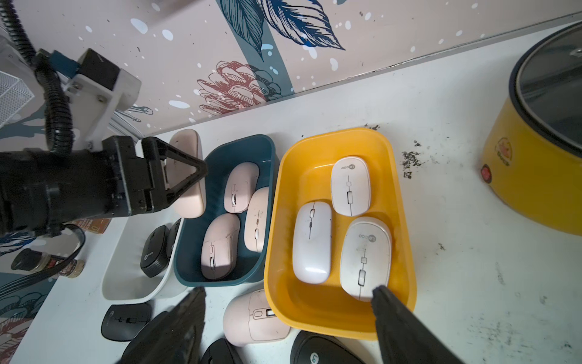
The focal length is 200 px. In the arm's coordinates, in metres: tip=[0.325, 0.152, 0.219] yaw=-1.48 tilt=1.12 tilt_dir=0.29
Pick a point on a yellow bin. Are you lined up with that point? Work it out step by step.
Yellow bin: at (315, 328)
Going straight down, the gripper lands at: (353, 319)
Error right in the image ≈ -0.031 m
Error up in the image ≈ -0.008 m
Image right, in the arm's axes = (cos(yaw), sin(yaw)) = (cos(-1.48), sin(-1.48)) = (0.091, -0.996)
Image up, in the arm's axes = (-sin(yaw), cos(yaw)) = (0.996, 0.091)
Move = error right * image right + error up * image up = -0.031 * (0.091, -0.996) + (-0.008) * (0.996, 0.091) = (-0.011, 0.030) m
Goal = tip + move = (0.325, 0.152) + (-0.011, 0.030) = (0.314, 0.182) m
Length of the move = sqrt((-0.011)^2 + 0.030^2) = 0.032 m
Lined up (within 0.02 m)? 0.032 >= 0.02, so no
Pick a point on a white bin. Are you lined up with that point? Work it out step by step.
White bin: at (126, 284)
Going straight down, the gripper lands at: (353, 319)
Error right in the image ≈ -0.402 m
Error up in the image ≈ 0.056 m
Image right, in the arm's axes = (cos(yaw), sin(yaw)) = (cos(-1.48), sin(-1.48)) = (0.091, -0.996)
Image up, in the arm's axes = (-sin(yaw), cos(yaw)) = (0.996, 0.091)
Move = error right * image right + error up * image up = -0.402 * (0.091, -0.996) + 0.056 * (0.996, 0.091) = (0.019, 0.405) m
Goal = tip + move = (0.325, 0.152) + (0.019, 0.405) = (0.344, 0.557) m
Length of the move = sqrt(0.019^2 + 0.405^2) = 0.405 m
Lined up (within 0.02 m)? 0.405 >= 0.02, so no
